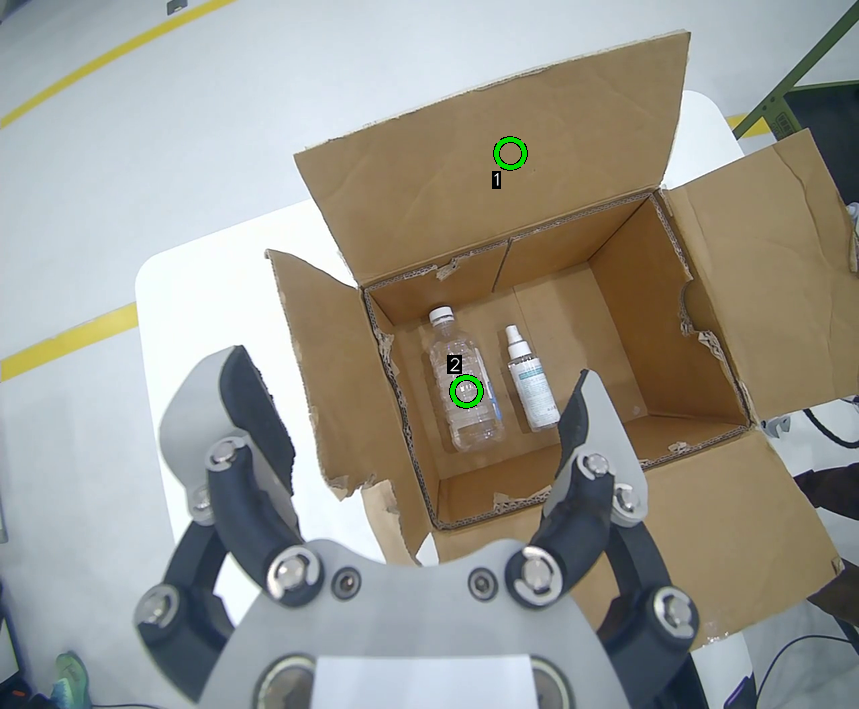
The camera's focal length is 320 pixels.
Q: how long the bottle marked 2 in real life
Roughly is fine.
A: 186mm
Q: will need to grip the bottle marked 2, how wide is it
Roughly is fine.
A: 66mm
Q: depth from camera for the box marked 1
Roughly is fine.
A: 246mm
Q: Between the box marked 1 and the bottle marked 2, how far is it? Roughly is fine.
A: 248mm
